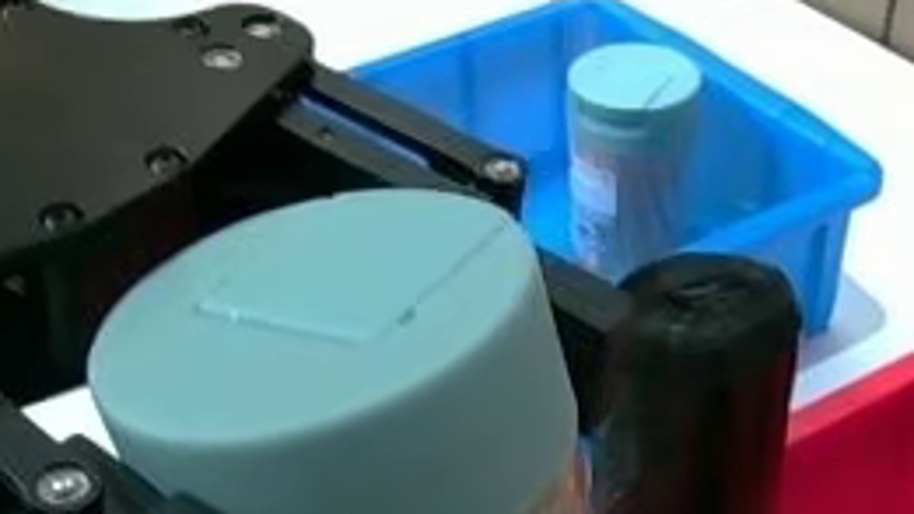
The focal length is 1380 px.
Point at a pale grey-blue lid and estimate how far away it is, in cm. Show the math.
Location: (334, 372)
Edge pixels: (117, 449), (554, 337)
Size in pixels = sqrt((554 - 117)**2 + (449 - 337)**2) = 451 px
Real size ~ 4.4 cm
Distance from the camera = focal length * real size / size in pixels = 1380 * 4.4 / 451 = 13.5 cm
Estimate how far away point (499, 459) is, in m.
0.133
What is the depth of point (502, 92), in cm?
58.6
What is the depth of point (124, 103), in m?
0.176
